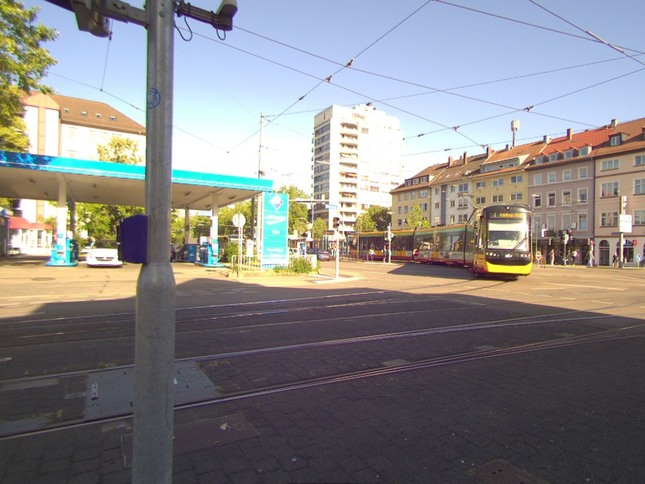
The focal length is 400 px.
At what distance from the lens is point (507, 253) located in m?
17.7

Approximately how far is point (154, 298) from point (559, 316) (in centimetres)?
943

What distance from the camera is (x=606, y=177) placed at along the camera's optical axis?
5278 cm

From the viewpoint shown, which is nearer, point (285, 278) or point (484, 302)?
point (484, 302)

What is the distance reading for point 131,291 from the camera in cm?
1259

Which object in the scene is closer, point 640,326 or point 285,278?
point 640,326

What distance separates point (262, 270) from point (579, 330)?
544 inches

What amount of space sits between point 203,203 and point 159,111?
34526mm

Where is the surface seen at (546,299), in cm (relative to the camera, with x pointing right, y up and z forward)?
(606, -151, 1063)

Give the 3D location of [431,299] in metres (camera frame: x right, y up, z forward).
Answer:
(2.84, -1.44, 10.32)

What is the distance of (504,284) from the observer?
14820mm

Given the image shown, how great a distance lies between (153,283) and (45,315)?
7.08 m

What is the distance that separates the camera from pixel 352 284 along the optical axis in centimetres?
1471

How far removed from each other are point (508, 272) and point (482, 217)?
11.3 ft

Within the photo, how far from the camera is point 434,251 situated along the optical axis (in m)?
34.8

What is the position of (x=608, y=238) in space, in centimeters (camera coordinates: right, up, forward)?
(3823, 48, 5244)

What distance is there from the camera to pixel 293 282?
15723 mm

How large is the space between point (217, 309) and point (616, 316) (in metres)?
8.24

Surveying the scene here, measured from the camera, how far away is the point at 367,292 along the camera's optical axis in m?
11.4

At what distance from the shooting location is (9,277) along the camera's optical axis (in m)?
14.7

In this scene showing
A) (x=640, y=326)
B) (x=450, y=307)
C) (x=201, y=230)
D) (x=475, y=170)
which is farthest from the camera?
(x=475, y=170)

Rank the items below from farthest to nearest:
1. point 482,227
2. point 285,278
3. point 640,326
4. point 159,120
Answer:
1. point 482,227
2. point 285,278
3. point 640,326
4. point 159,120
